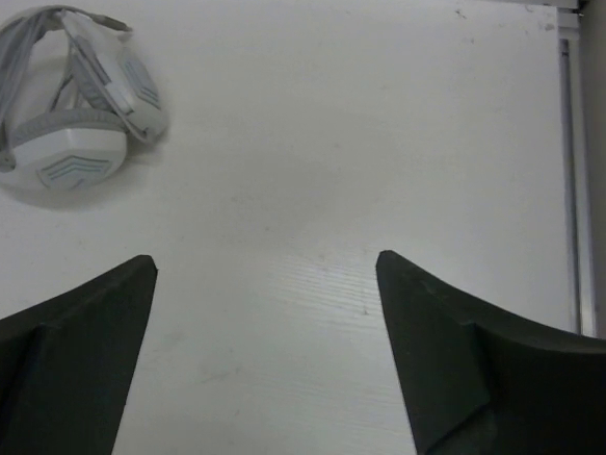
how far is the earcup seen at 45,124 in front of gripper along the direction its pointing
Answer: approx. 0.206 meters
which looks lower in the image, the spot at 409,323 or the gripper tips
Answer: the spot at 409,323
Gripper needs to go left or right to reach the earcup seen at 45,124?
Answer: left
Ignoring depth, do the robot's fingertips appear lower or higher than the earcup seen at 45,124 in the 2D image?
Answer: lower
